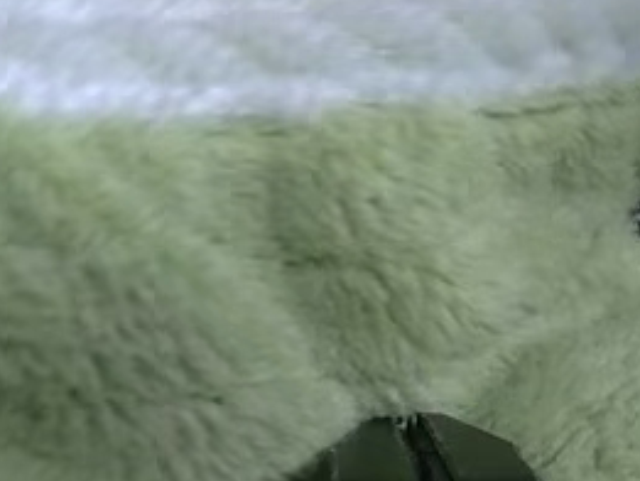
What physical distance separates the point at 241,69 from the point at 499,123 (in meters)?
0.029

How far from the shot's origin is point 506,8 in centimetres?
11.9

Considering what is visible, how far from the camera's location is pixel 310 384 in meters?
0.090

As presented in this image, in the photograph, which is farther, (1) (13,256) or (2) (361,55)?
(2) (361,55)

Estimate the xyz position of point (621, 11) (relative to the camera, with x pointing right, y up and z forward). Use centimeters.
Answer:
(3.8, 2.8, 12.5)

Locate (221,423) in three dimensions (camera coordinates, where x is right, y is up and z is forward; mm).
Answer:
(-8, -16, 83)

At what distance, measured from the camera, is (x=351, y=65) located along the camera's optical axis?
10.5cm

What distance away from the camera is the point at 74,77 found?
93 mm

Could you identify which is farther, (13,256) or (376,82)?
(376,82)

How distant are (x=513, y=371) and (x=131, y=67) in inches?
1.93

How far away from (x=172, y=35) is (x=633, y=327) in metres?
0.058

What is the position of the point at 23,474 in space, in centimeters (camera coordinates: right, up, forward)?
(-2.3, -1.8, 7.4)

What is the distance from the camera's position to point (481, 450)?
0.268 ft

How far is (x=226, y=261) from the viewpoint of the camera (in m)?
0.089

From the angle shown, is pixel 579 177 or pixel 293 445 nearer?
pixel 293 445

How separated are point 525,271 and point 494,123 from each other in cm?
1.7

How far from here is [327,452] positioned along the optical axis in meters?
0.086

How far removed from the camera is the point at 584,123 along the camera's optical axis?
0.380 feet

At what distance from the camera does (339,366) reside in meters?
0.093

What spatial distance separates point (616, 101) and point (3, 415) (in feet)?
0.266
